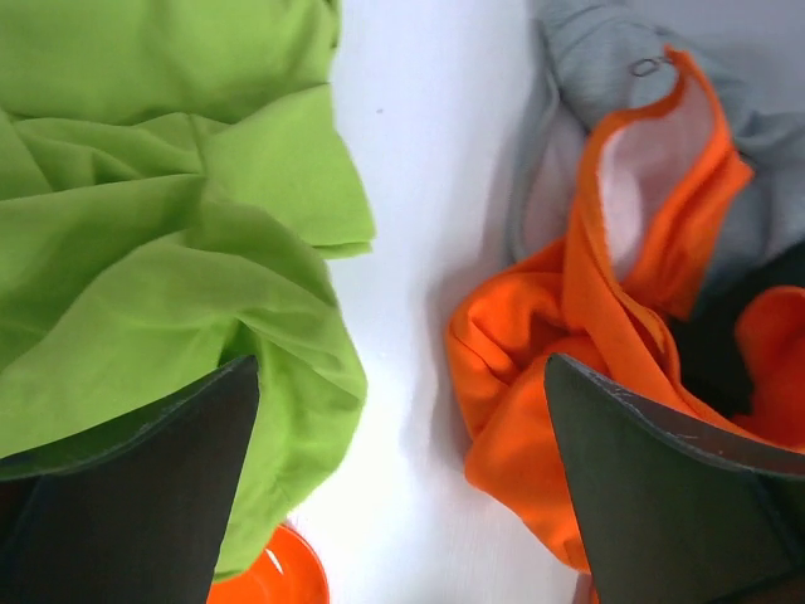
Operator: How far in front of the tool tip does the orange garment at (x=594, y=298) sit along the approach axis, ignoring sideways offset?
[a] 14.9 cm
[b] 26.0 cm
[c] 78.9 cm
[d] 45.3 cm
Robot: a
Operator: How far does the orange plate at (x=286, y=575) sit from the gripper fingertips?
[a] 52.6 cm
[b] 23.9 cm
Robot: b
Operator: Sideways adjustment for the orange garment at (x=594, y=298)?
[a] 14.1 cm right
[b] 14.1 cm left
Robot: a
